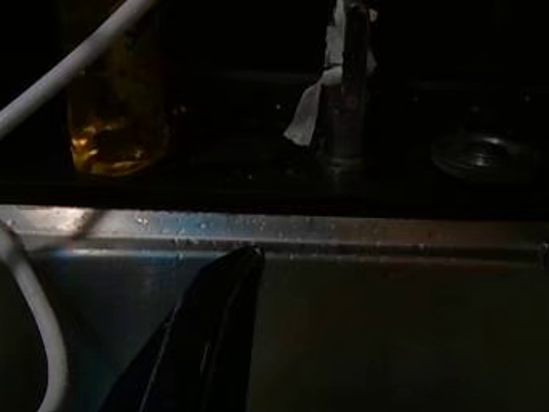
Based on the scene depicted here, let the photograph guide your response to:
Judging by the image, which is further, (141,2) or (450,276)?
(450,276)

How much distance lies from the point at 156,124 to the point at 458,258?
0.722 feet

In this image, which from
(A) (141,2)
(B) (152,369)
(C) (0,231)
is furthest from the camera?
(C) (0,231)

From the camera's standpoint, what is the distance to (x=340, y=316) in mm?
419

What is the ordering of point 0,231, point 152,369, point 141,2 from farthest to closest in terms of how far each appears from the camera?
point 0,231 → point 141,2 → point 152,369

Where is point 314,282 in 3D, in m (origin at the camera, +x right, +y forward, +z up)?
(0.026, 0.413, -0.048)

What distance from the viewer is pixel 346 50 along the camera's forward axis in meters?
0.37

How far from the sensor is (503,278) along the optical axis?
401mm

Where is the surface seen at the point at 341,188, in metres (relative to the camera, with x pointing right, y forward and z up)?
(0.045, 0.432, 0.012)

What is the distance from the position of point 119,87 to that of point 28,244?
109mm

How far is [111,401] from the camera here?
0.08 meters

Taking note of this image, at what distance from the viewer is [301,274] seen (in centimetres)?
41.2

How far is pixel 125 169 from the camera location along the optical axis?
0.44 meters

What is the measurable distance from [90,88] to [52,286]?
0.12 m

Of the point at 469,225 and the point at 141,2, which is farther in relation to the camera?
the point at 469,225

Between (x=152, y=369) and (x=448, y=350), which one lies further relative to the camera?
(x=448, y=350)

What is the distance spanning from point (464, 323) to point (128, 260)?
0.22 m

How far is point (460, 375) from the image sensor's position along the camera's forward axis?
430 millimetres

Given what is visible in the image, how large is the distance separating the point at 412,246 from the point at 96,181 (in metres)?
0.21

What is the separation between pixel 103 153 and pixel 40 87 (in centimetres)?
8.6

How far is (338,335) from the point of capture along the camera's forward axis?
42.5 centimetres

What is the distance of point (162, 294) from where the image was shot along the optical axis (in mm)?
420

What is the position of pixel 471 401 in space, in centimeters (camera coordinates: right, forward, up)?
(13.5, 43.7, -13.4)
